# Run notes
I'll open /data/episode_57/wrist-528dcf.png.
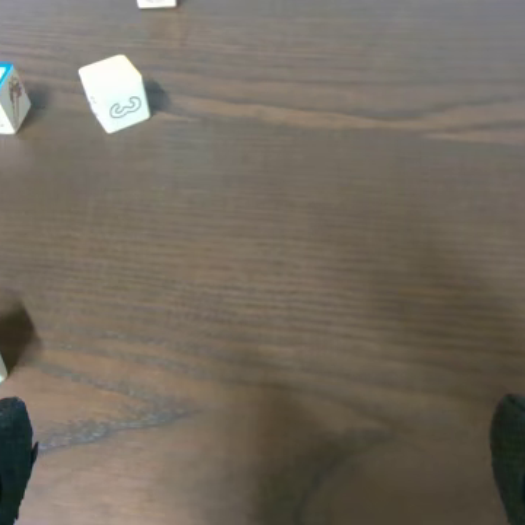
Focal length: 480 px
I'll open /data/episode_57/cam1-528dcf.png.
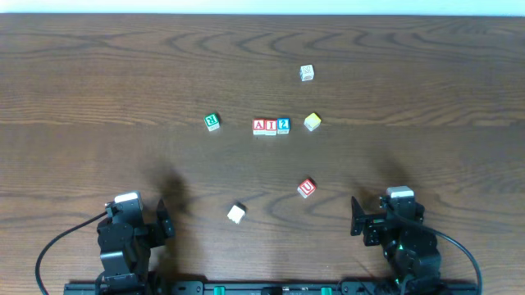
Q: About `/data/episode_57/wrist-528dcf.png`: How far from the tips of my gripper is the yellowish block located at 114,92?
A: around 23.9 centimetres
